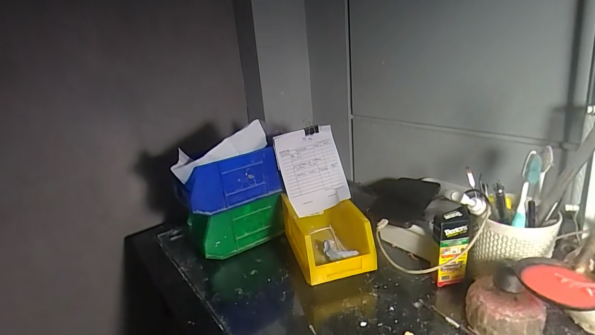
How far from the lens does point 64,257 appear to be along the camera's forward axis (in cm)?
64.2

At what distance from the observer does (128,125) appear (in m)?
0.659

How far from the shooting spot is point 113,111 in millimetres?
636

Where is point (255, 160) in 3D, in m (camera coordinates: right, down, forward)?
(-0.069, -0.012, 0.541)

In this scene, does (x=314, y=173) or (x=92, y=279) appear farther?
(x=92, y=279)

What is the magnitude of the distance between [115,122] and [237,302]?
428mm

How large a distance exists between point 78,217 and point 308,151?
47.1 cm

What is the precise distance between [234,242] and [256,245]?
0.142 ft

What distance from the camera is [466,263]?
0.457 metres

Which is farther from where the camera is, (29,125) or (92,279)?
(92,279)

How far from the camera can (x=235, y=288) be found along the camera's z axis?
19.25 inches

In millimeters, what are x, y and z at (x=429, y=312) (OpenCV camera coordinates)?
(169, 185, 425)

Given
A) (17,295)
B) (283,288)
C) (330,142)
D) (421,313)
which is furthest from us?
(17,295)

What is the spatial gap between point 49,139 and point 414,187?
69.0cm

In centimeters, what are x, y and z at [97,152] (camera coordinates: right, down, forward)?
(-39.7, -2.9, 65.9)

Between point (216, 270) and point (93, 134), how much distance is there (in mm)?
367

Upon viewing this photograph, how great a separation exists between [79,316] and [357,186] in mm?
652

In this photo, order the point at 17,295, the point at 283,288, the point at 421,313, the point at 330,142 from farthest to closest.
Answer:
the point at 17,295
the point at 330,142
the point at 283,288
the point at 421,313

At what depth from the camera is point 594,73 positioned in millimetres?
392

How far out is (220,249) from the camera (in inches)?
21.90

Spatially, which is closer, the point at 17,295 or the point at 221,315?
the point at 221,315

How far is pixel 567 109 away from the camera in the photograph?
465 mm

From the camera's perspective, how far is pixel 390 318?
414 millimetres
